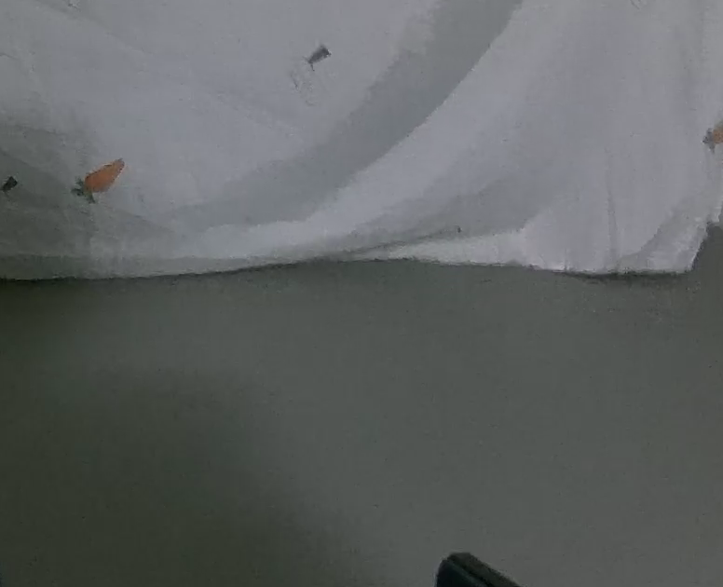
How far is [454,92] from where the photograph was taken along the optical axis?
82.2cm

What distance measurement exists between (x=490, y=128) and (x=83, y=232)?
52.5 centimetres

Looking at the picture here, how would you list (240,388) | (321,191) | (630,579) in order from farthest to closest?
(321,191)
(240,388)
(630,579)

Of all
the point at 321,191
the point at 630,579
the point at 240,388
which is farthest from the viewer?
the point at 321,191

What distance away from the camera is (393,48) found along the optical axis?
0.776 metres

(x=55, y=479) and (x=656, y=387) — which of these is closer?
(x=55, y=479)

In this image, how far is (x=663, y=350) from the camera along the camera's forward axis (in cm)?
77.6

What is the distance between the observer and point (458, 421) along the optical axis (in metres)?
0.629

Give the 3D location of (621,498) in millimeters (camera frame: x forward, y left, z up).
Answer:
(545, -228, -164)

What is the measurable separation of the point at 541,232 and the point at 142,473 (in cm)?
62.7

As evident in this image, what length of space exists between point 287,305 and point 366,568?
0.408m

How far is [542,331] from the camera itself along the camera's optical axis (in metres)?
0.795

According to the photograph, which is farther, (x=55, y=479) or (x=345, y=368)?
(x=345, y=368)

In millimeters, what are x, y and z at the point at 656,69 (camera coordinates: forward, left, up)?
(823, -395, 298)

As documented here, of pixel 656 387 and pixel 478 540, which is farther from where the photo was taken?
pixel 656 387

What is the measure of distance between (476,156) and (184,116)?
360 mm

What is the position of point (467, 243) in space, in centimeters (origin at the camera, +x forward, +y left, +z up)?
(94.0, -14.5, 6.9)

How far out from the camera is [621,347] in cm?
77.6

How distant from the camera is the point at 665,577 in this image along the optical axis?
1.525ft

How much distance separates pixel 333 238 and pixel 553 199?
11.93 inches

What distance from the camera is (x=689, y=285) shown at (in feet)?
3.081

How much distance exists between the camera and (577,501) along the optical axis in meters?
0.538

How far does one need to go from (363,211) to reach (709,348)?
0.471 meters
